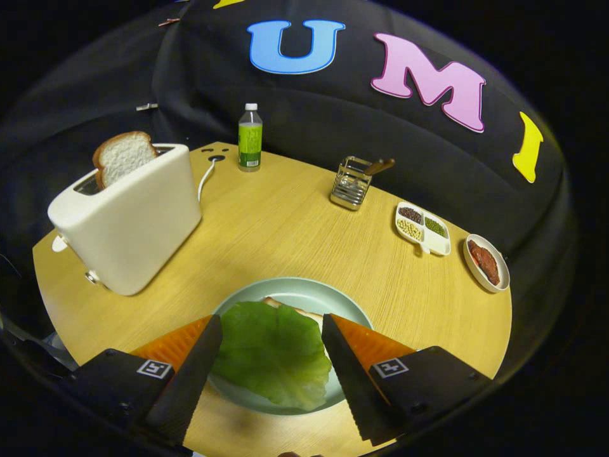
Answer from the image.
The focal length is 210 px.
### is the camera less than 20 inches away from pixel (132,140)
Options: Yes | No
Yes

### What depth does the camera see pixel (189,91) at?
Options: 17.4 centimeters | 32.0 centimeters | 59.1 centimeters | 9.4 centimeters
59.1 centimeters

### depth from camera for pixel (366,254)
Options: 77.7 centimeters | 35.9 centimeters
35.9 centimeters

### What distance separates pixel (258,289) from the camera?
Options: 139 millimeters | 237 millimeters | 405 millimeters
237 millimeters

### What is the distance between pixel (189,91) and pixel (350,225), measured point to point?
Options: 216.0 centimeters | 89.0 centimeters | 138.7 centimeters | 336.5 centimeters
89.0 centimeters

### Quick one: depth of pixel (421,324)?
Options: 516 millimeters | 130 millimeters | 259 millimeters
259 millimeters

